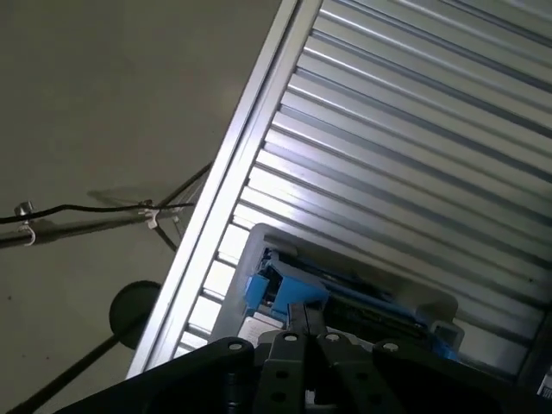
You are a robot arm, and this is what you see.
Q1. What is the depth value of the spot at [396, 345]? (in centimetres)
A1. 10.3cm.

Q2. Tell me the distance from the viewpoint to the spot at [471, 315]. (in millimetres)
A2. 335mm.

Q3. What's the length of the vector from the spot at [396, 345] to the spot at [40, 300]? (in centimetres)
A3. 141.4cm.

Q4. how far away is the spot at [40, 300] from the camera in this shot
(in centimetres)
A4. 117.8cm.

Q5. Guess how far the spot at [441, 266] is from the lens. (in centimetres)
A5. 33.4cm.

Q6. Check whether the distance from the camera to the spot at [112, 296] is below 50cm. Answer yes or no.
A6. No.

